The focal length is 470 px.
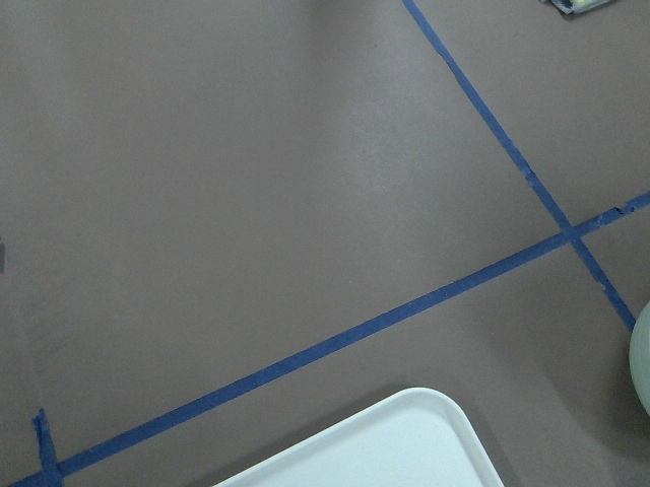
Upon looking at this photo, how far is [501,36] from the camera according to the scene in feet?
1.395

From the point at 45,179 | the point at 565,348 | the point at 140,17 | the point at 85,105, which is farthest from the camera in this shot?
the point at 140,17

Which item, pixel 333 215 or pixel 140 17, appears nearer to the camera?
pixel 333 215

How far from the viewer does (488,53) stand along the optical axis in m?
0.418

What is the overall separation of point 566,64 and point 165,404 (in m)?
0.427

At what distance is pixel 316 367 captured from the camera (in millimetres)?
320

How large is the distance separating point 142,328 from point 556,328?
0.951 feet

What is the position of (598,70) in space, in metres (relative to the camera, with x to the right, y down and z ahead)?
(0.241, -0.155, 0.416)

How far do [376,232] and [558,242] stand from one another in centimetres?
13.9

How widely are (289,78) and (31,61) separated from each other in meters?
0.218

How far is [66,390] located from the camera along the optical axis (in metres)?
0.310

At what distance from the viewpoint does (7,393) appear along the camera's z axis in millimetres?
308

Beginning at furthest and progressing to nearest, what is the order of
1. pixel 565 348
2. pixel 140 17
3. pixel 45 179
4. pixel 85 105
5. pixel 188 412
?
pixel 140 17 → pixel 85 105 → pixel 45 179 → pixel 565 348 → pixel 188 412

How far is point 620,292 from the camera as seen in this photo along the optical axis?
1.136 ft

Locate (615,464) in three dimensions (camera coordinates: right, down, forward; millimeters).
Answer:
(190, 142, 306)

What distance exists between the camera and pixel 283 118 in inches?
15.24

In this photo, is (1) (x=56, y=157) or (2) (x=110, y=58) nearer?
(1) (x=56, y=157)

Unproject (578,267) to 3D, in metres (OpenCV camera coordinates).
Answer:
(0.189, 0.016, 0.352)

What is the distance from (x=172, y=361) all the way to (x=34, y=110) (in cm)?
23.9

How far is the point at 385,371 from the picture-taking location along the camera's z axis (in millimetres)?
321

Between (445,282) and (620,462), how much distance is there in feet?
0.526

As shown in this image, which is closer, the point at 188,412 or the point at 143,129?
the point at 188,412

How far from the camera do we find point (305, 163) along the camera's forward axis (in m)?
0.373
